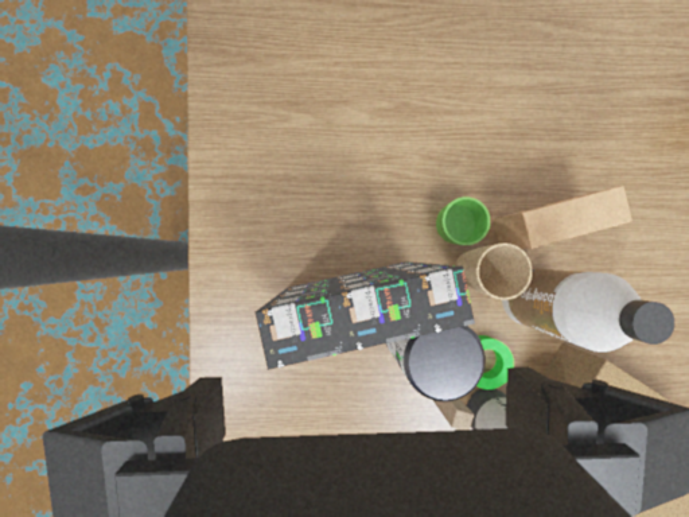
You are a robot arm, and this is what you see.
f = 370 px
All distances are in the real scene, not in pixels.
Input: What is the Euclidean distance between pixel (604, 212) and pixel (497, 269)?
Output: Around 0.110 metres
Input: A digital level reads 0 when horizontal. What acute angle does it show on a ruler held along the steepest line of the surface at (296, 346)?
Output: Around 0°
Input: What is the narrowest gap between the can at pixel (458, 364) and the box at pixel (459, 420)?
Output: Around 0.034 metres
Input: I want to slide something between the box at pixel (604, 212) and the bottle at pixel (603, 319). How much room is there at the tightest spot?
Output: Around 0.028 metres
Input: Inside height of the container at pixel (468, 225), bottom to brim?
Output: Around 0.029 metres
